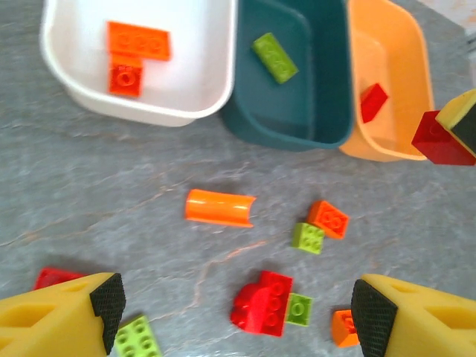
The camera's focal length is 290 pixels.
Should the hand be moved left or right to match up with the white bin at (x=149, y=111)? For the white bin at (x=149, y=111), it's left.
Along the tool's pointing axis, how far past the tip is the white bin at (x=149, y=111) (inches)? Estimated 7.2 in.
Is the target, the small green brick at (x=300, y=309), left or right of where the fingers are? Right, judging by the image.
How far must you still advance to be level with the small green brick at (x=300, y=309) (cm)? Roughly 16.6 cm.
